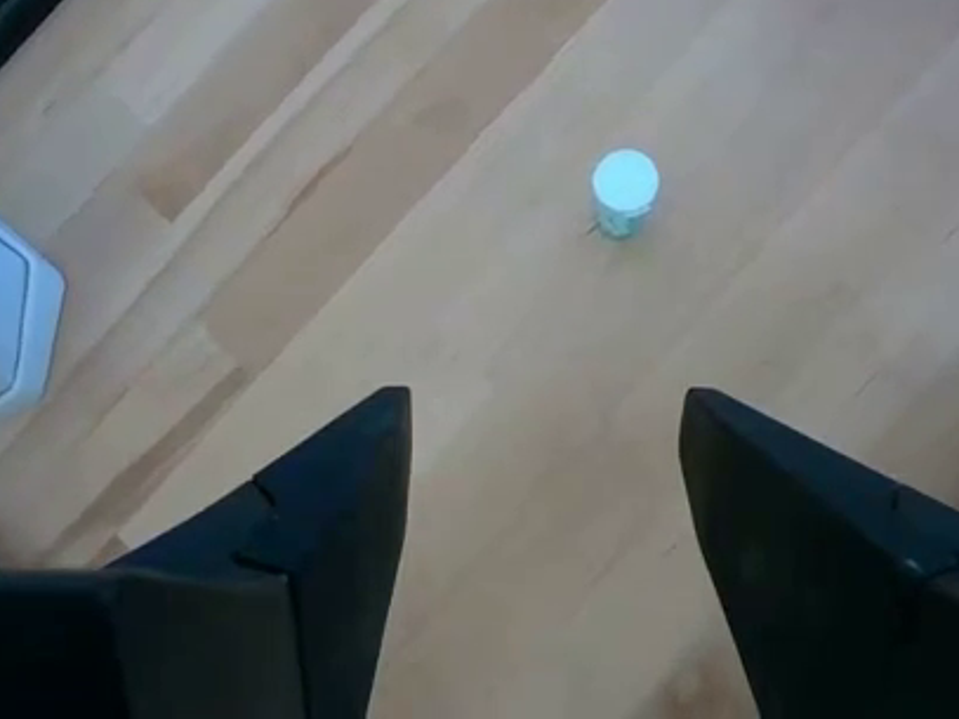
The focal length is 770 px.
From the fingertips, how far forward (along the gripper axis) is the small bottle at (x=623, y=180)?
Around 21.6 cm forward.
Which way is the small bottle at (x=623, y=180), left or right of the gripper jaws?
Right for the small bottle at (x=623, y=180).
